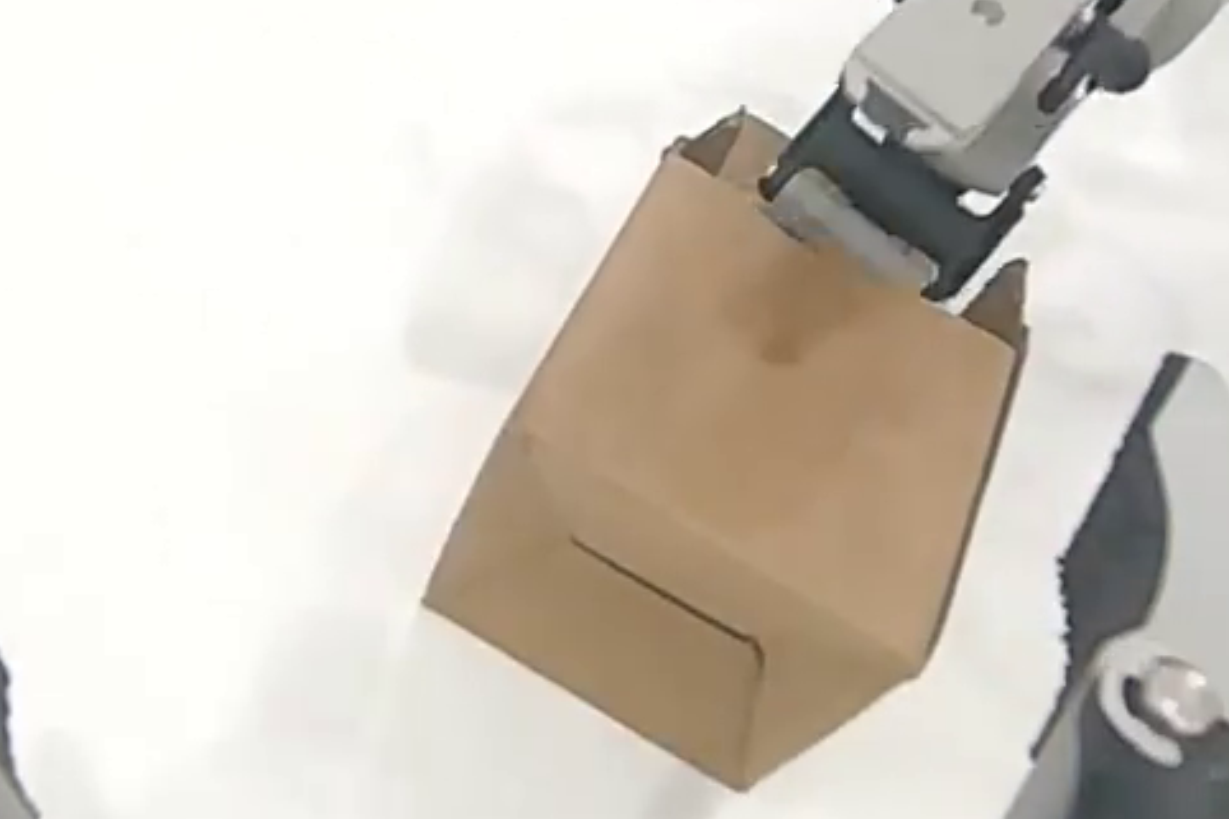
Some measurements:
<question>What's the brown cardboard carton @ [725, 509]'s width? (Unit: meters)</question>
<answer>roughly 0.079 meters</answer>
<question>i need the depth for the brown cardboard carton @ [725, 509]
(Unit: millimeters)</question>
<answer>Roughly 204 millimeters.</answer>
